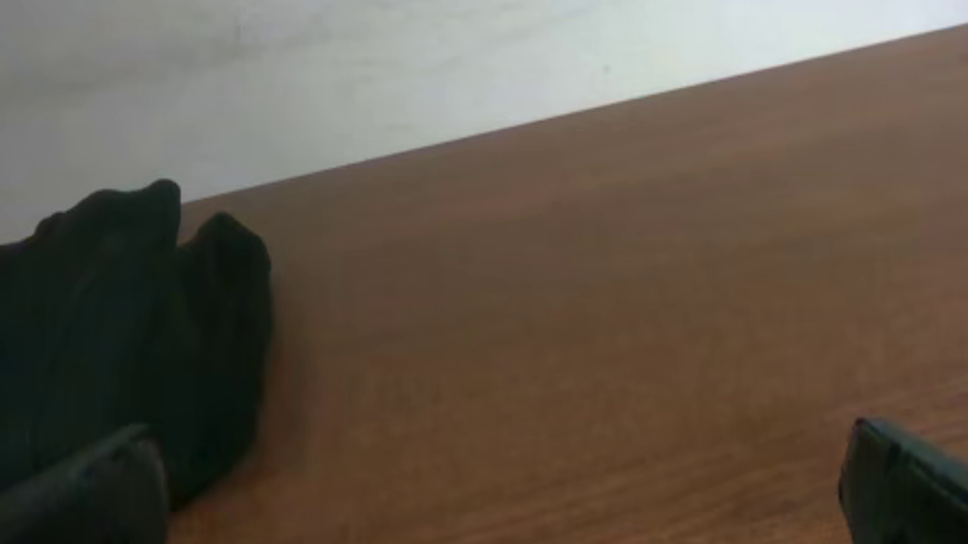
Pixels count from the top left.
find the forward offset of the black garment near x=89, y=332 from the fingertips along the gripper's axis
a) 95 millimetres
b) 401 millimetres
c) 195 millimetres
c) 195 millimetres
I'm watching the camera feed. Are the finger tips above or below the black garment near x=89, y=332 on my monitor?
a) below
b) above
a) below
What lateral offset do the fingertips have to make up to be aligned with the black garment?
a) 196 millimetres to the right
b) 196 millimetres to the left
b) 196 millimetres to the left
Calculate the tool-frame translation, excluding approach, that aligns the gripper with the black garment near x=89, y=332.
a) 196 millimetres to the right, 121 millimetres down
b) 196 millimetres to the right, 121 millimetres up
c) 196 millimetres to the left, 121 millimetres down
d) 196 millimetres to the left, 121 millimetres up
c) 196 millimetres to the left, 121 millimetres down
